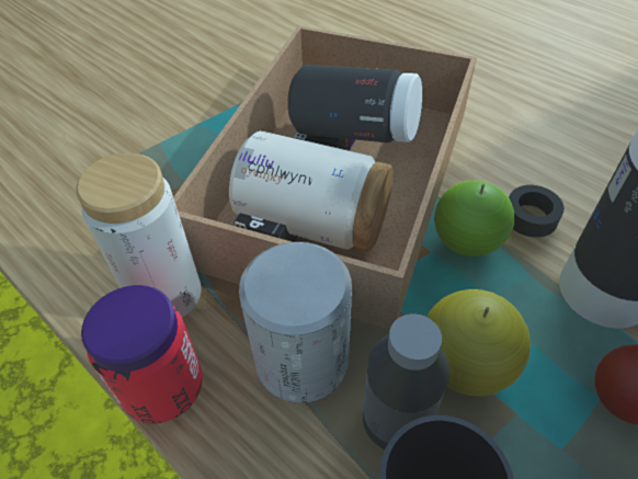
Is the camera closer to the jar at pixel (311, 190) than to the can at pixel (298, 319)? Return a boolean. False
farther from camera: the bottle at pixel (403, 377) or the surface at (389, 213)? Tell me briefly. The surface at (389, 213) is the farther one.
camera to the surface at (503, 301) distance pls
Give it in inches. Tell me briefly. 15.9 inches, roughly.
